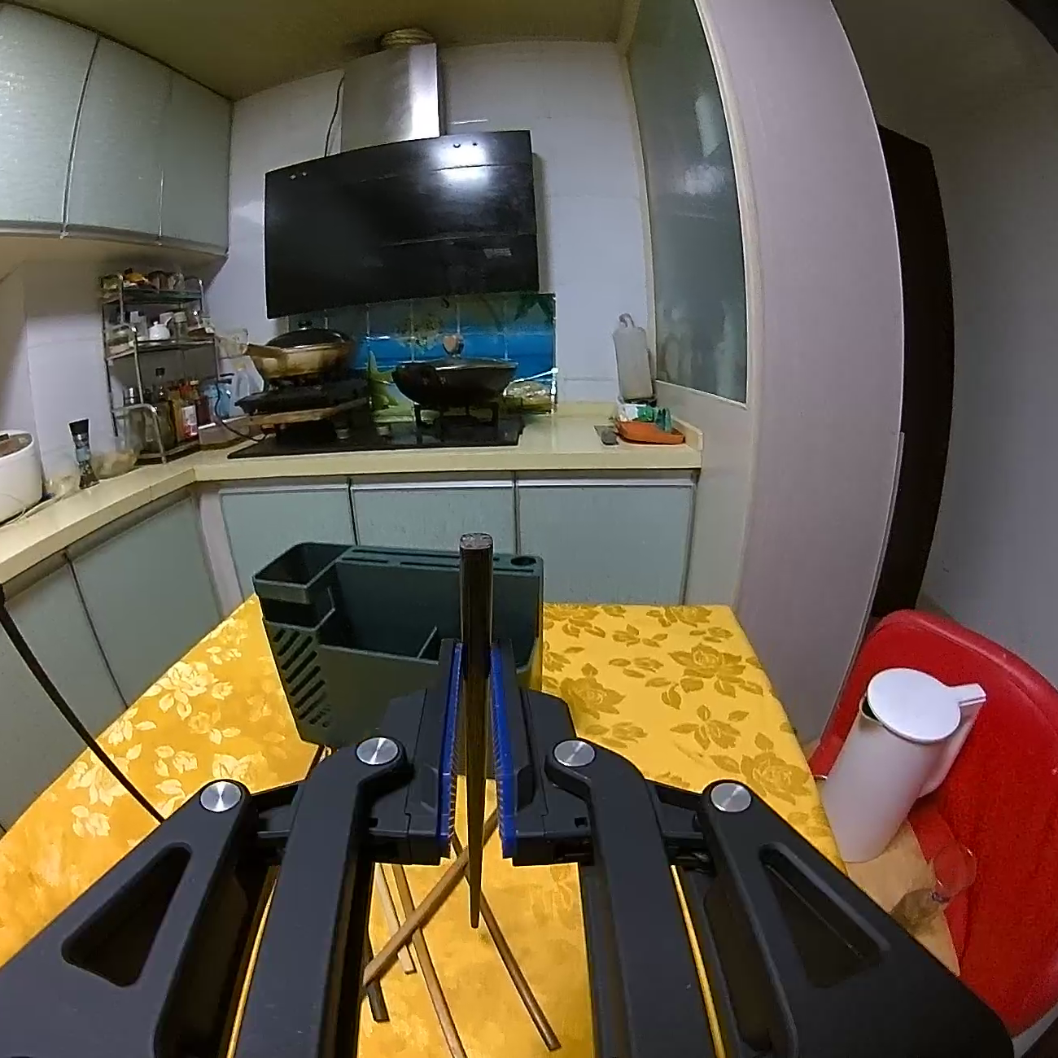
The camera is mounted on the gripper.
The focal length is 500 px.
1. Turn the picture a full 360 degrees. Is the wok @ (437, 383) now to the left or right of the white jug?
left
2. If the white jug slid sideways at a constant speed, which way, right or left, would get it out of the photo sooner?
right
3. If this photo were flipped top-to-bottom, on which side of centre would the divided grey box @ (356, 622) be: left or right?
left
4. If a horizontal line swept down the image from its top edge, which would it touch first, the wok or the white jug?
the wok
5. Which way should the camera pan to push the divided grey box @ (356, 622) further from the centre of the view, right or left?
right
